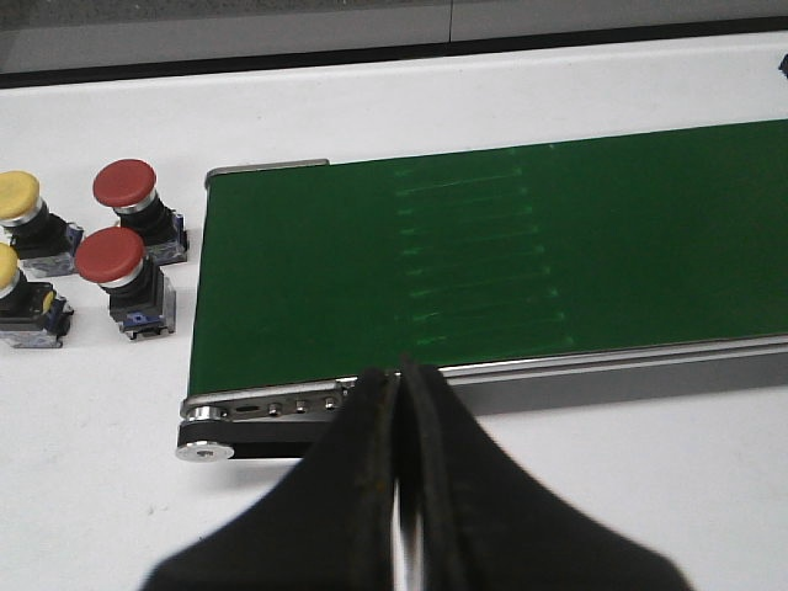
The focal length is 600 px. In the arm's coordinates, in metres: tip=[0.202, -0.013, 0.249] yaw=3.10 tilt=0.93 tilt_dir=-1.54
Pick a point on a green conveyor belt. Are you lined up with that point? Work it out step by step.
Green conveyor belt: pixel (647, 239)
Where the gripper would land if lowered vertically: (422, 585)
Error right in the picture ≈ 0.132 m
Error up in the picture ≈ 0.171 m
Picture right, in the arm's axes = (cos(yaw), sin(yaw)) = (cos(3.10), sin(3.10)) = (-0.999, 0.042)
Picture up, in the arm's axes = (-sin(yaw), cos(yaw)) = (-0.042, -0.999)
Move = error right · picture right + error up · picture up = 0.132 · (-0.999, 0.042) + 0.171 · (-0.042, -0.999) = (-0.139, -0.165) m
New position = tip + move = (0.202, -0.013) + (-0.139, -0.165) = (0.063, -0.178) m
Distance to move = √((-0.139)² + (-0.165)²) = 0.216 m
Lined up (within 0.02 m)? 0.216 ≥ 0.02, so no
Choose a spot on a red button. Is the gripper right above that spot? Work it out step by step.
Red button: pixel (124, 184)
Where the gripper would land if lowered vertically: (422, 585)
Error right in the picture ≈ -0.179 m
Error up in the picture ≈ 0.212 m
Picture right, in the arm's axes = (cos(yaw), sin(yaw)) = (cos(3.10), sin(3.10)) = (-0.999, 0.042)
Picture up, in the arm's axes = (-sin(yaw), cos(yaw)) = (-0.042, -0.999)
Move = error right · picture right + error up · picture up = -0.179 · (-0.999, 0.042) + 0.212 · (-0.042, -0.999) = (0.170, -0.219) m
New position = tip + move = (0.202, -0.013) + (0.170, -0.219) = (0.372, -0.232) m
Distance to move = √(0.170² + (-0.219)²) = 0.277 m
Lined up (within 0.02 m)? 0.277 ≥ 0.02, so no
